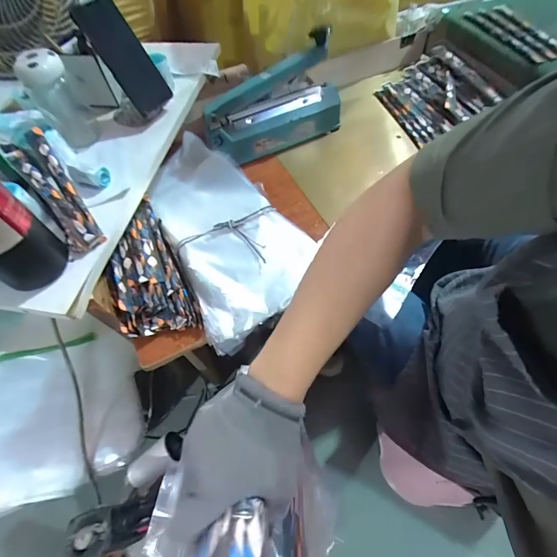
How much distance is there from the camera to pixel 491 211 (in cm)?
22.1

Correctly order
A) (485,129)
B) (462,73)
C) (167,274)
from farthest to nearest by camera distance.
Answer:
1. (462,73)
2. (167,274)
3. (485,129)

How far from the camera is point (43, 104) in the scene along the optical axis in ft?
1.703

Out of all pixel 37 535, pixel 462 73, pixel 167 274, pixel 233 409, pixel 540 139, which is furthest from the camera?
pixel 37 535

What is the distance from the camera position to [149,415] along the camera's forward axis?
0.845 metres

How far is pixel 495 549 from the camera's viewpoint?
0.719 m

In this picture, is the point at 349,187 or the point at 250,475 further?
the point at 349,187

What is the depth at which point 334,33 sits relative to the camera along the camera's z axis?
2.058 ft

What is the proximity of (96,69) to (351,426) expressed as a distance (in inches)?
38.97

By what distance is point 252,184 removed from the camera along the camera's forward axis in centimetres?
62.3

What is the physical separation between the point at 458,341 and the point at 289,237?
11.89 inches

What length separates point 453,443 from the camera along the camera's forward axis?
37.7 centimetres

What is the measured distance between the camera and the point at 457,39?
0.797 m

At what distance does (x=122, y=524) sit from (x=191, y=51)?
91.8 centimetres

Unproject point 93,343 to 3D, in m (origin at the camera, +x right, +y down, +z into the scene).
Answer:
(-0.386, 0.137, 0.664)

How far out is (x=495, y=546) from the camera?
2.374 ft

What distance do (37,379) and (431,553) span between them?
922mm

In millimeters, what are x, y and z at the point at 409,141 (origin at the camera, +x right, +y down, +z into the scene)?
(284, -297, 686)

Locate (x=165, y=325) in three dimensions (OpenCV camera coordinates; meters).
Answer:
(-0.174, 0.072, 0.489)

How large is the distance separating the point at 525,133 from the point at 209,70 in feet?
2.106

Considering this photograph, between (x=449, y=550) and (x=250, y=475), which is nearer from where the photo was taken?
(x=250, y=475)

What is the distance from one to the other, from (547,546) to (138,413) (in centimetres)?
63.3
